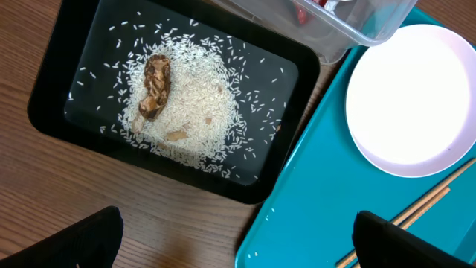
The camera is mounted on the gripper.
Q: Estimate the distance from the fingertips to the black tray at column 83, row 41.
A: 28.5 cm
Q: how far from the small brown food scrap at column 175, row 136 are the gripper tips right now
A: 21.2 cm
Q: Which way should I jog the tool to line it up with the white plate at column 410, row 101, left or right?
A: right
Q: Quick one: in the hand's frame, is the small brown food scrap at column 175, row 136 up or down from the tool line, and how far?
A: down: 5.8 cm
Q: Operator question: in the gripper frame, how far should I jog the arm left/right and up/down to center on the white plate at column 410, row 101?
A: right: 22.3 cm, down: 2.6 cm
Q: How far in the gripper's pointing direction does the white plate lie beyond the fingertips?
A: 22.7 cm
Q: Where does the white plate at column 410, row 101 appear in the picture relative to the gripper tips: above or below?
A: above
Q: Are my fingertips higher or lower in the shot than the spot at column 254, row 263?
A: higher
